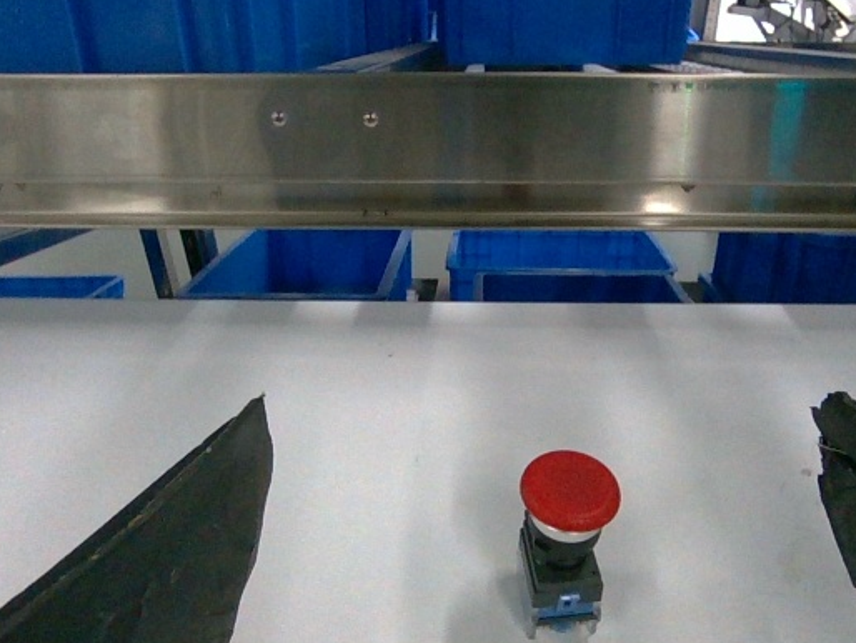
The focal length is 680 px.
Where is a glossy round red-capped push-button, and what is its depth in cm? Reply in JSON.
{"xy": [570, 490], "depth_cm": 25.5}
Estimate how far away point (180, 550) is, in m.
0.078
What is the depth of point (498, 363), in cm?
44.2
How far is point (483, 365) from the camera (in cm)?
44.0
